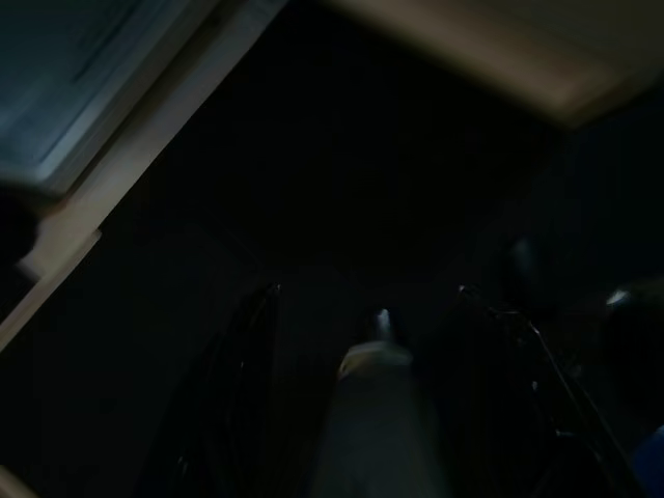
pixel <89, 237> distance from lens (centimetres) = 63.9
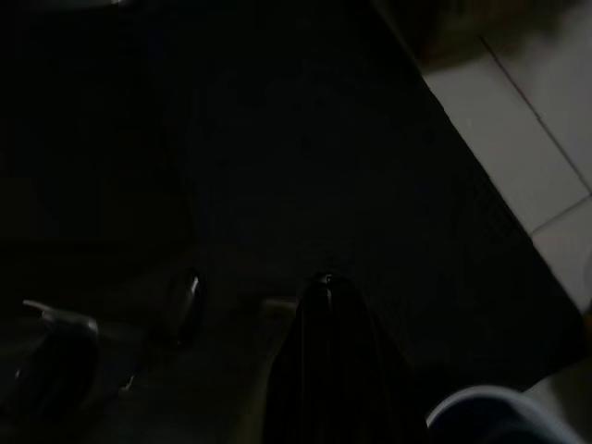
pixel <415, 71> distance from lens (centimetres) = 64.7
